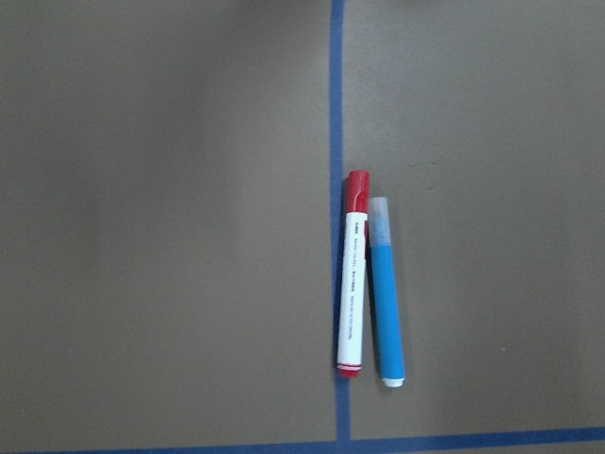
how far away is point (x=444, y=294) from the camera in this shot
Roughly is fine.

About 13 inches

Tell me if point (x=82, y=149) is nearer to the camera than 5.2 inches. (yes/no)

No

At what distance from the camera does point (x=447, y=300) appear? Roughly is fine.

About 13 inches

